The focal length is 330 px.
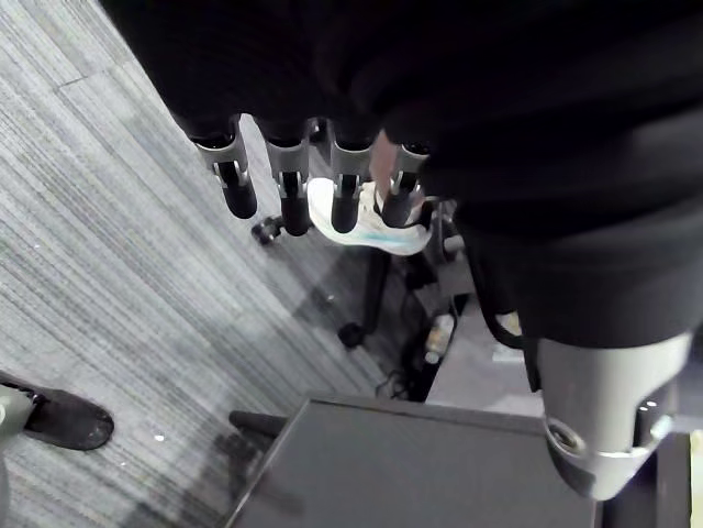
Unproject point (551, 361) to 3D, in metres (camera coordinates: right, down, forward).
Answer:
(0.039, 0.017, 0.067)

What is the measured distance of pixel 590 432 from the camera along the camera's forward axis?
70 mm

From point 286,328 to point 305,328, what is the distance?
0.050 metres

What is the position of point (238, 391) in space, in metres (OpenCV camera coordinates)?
(-0.241, 0.230, 0.658)

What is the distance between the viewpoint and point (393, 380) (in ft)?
3.057

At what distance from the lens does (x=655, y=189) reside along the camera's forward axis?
4.1 centimetres

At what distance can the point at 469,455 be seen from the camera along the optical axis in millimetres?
282

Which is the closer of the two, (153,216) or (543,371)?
(543,371)

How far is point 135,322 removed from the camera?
566 millimetres

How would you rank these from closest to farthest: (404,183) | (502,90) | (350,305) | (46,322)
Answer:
(502,90)
(404,183)
(46,322)
(350,305)

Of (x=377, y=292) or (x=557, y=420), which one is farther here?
(x=377, y=292)

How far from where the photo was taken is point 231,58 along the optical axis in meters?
0.061

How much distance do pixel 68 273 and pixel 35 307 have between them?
0.210ft

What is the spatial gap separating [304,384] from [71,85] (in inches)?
27.74

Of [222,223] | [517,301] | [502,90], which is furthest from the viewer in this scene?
[222,223]

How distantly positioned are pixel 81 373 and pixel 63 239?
0.212 m

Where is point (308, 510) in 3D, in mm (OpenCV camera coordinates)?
(-55, 247, 348)

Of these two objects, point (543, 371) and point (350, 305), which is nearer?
point (543, 371)

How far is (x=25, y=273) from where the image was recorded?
0.486 metres

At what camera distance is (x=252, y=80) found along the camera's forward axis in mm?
66

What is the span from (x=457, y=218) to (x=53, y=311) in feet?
2.153

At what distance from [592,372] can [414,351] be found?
0.973 metres

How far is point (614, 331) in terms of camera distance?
0.054 metres
